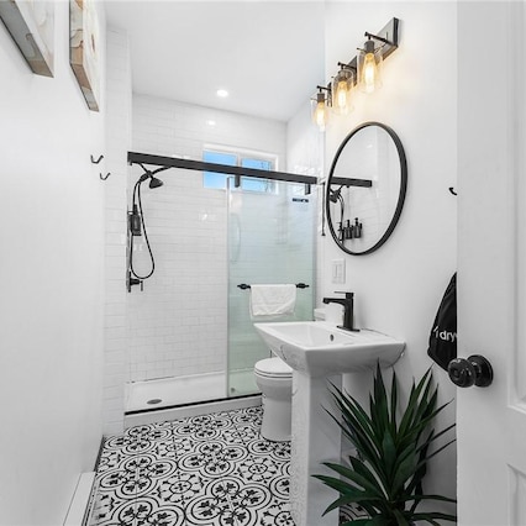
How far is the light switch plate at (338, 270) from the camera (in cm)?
208.4
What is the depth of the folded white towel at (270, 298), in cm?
289.1
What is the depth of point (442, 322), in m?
1.202
